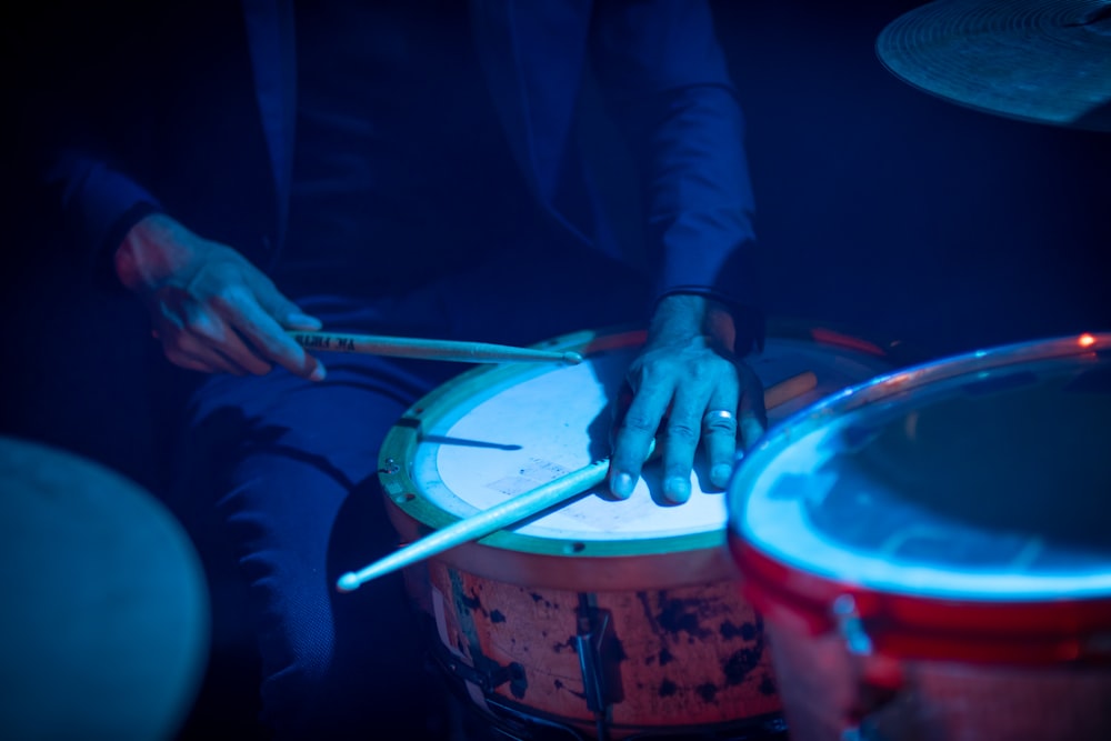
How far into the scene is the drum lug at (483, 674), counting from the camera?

81.8cm.

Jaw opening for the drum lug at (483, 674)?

2.0cm.

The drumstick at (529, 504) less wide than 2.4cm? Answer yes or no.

Yes.

